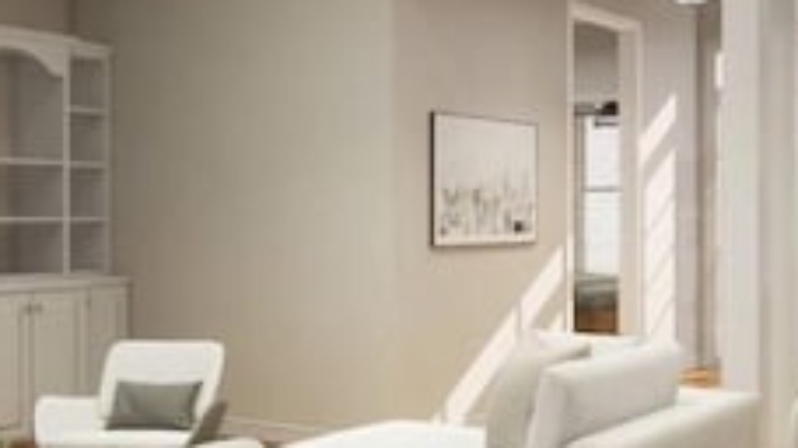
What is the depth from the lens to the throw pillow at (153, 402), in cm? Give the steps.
Edges: (109, 404), (198, 406)
Physical size across the line of sight ≈ 35.0 cm
Size in pixels = √((198 - 109)² + (406 - 404)²) = 89 px
Focal length ≈ 1190 px
Depth = focal length × physical size / size in pixels = 1190 × 35.0 / 89 = 468.0 cm
